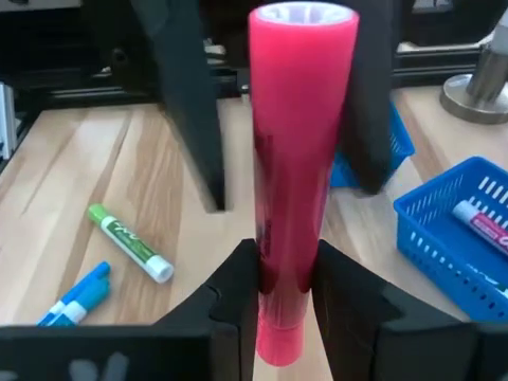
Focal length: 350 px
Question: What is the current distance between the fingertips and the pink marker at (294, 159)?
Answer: 2.0 inches

